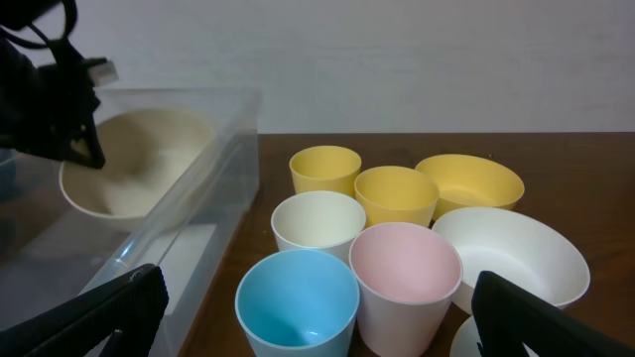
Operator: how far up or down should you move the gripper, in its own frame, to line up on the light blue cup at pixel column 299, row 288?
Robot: Down 10.7 centimetres.
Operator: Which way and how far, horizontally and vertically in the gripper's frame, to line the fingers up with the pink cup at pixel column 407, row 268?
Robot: Right 7.4 centimetres; down 10.4 centimetres.
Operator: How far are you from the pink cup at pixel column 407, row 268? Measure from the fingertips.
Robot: Approximately 18.6 centimetres.
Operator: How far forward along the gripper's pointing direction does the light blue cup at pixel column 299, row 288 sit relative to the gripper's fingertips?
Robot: Approximately 11.5 centimetres.
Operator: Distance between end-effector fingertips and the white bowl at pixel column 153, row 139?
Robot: Approximately 40.9 centimetres.
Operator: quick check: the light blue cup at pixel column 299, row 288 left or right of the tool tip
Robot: Left.
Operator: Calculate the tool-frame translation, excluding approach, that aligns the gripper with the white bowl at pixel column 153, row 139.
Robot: Left 21.9 centimetres; down 6.1 centimetres.
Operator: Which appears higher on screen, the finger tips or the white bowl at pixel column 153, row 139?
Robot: The white bowl at pixel column 153, row 139.
